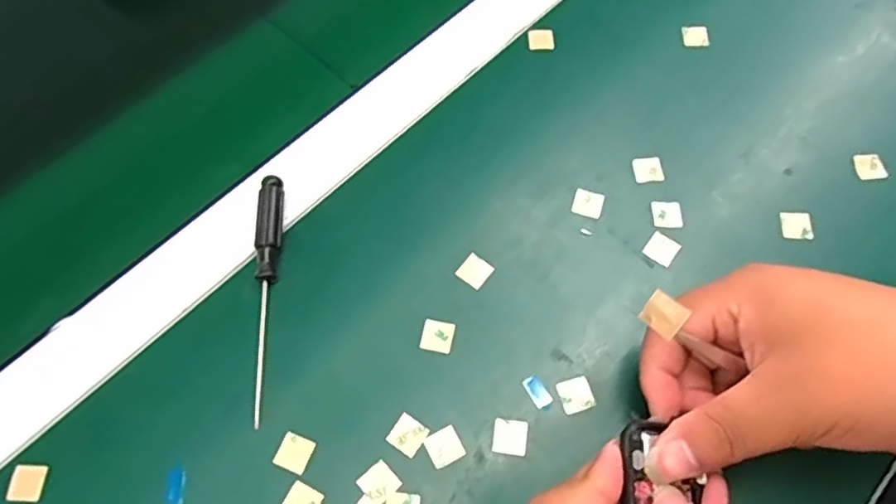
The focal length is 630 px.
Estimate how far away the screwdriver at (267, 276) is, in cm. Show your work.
Opposite edges: (272, 175), (258, 429)
Real size parallel to the image plane ≈ 13.0 cm
Size in pixels = √((272 - 258)² + (429 - 175)²) = 254 px
Distance = focal length × real size / size in pixels = 630 × 13.0 / 254 = 32.2 cm
